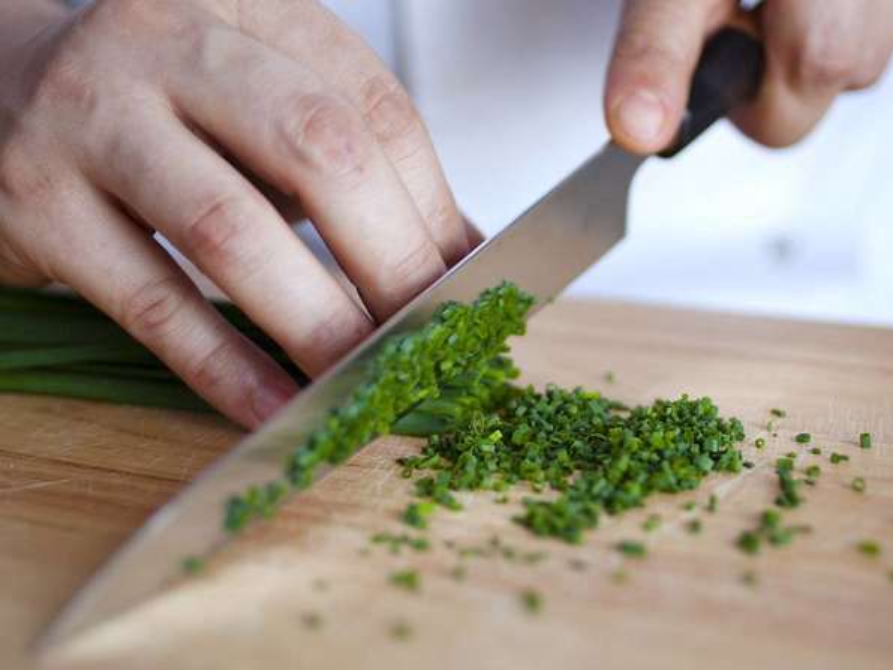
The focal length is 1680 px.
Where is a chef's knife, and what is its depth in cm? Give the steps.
Location: (493, 263)
Edge pixels: (44, 640), (763, 53)
Apparent size = sqrt((763 - 44)**2 + (640 - 53)**2) = 928 px
True size ~ 20.6 cm
Depth = focal length * true size / apparent size = 1680 * 20.6 / 928 = 37.3 cm
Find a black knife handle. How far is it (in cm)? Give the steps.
Location: (721, 83)
Edge pixels: (673, 156), (751, 36)
Apparent size = sqrt((751 - 673)**2 + (156 - 36)**2) = 143 px
True size ~ 3.8 cm
Depth = focal length * true size / apparent size = 1680 * 3.8 / 143 = 44.6 cm
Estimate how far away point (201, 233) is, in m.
0.35
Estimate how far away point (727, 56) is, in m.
0.44
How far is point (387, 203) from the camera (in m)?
0.36
